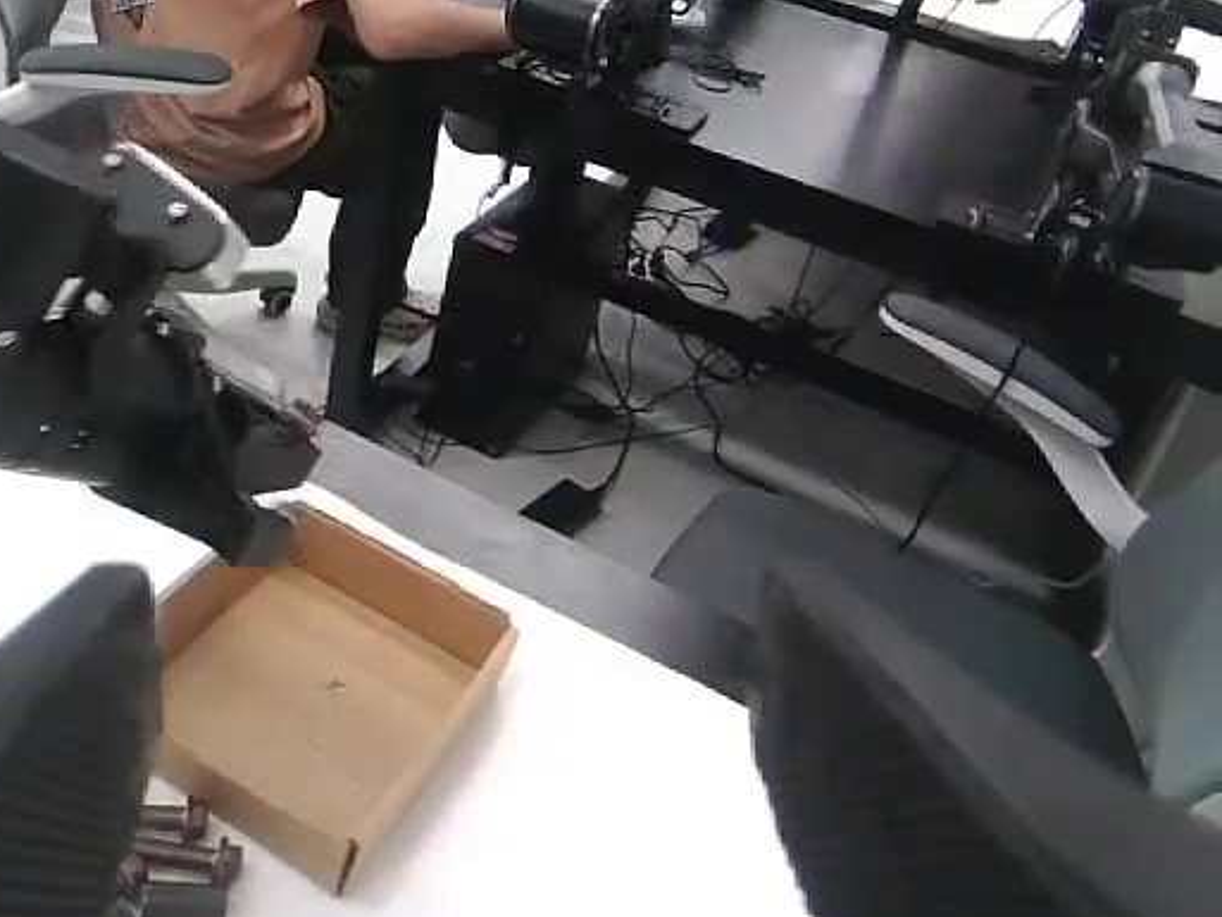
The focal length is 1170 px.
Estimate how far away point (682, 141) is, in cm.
136.1
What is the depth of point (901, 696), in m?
0.09
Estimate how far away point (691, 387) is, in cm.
221.3
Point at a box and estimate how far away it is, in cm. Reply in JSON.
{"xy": [270, 825], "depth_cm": 50.4}
